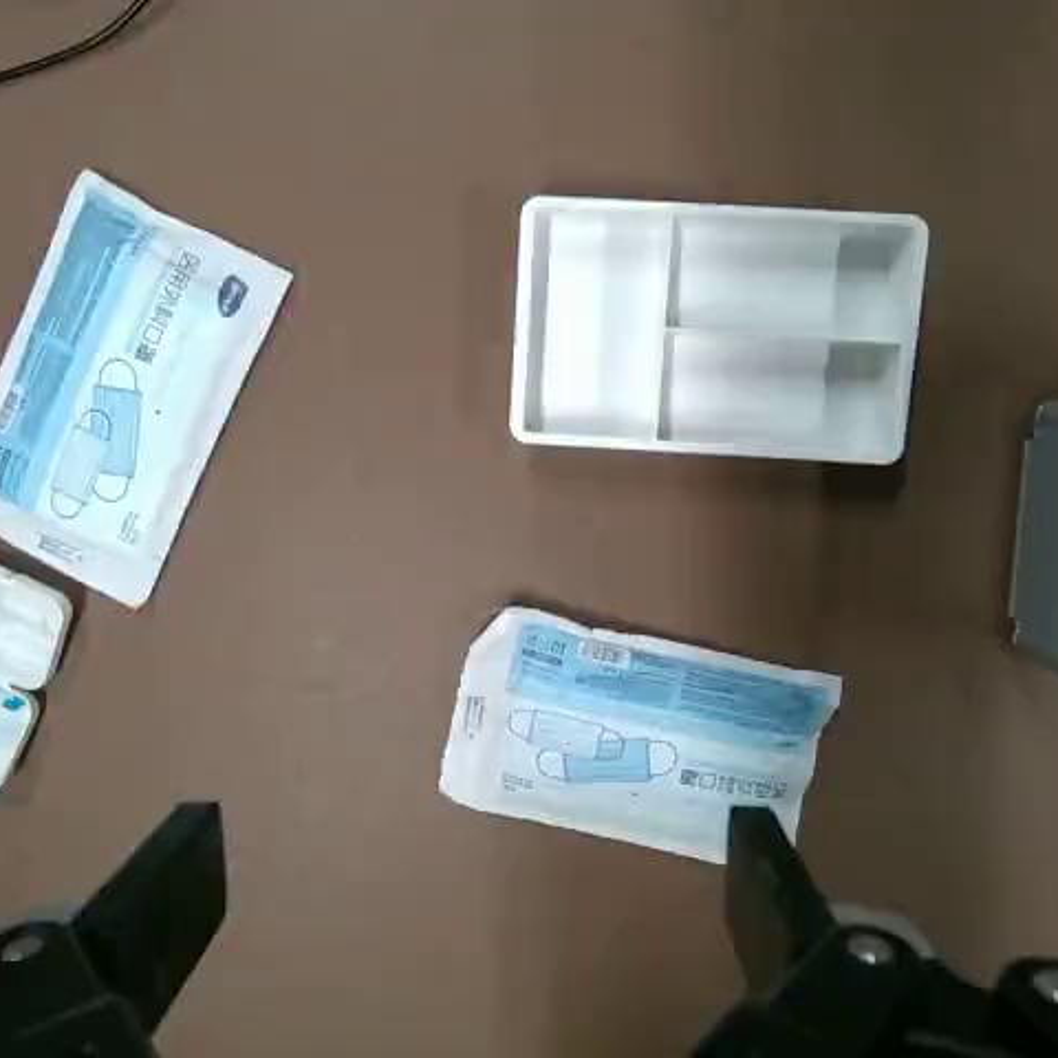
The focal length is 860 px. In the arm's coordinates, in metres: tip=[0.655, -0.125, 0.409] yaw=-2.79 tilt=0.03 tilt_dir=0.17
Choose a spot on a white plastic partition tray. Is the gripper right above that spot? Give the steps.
White plastic partition tray: pixel (682, 329)
Spot straight below the gripper: (543, 543)
Gap right in the image ~ 0.086 m
Gap up in the image ~ 0.136 m
Image right, in the arm's axes = (cos(yaw), sin(yaw)) = (cos(-2.79), sin(-2.79)) = (-0.939, -0.344)
Image up, in the arm's axes = (-sin(yaw), cos(yaw)) = (0.344, -0.939)
Move = gap right * image right + gap up * image up = 0.086 * (-0.939, -0.344) + 0.136 * (0.344, -0.939) = (-0.034, -0.157) m
Goal = tip + move = (0.655, -0.125) + (-0.034, -0.157) = (0.621, -0.282) m
Length of the move = sqrt((-0.034)**2 + (-0.157)**2) = 0.161 m
Lined up (within 0.02 m)? 0.161 >= 0.02, so no
